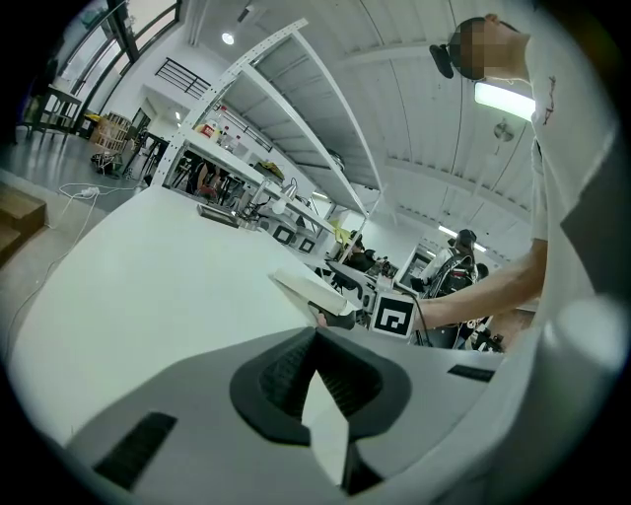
Depth comparison of the point at (411, 240) and the point at (398, 129): the farther is the point at (411, 240).
The z-distance from the camera to the point at (401, 188) is 10.2 feet.
Of the point at (379, 330) and the point at (446, 208), the shallower in depth is the point at (379, 330).
From the lens, the point at (279, 324) is about 0.7 feet away.
Straight-line distance, the point at (379, 330) to the point at (401, 188): 12.8 feet.
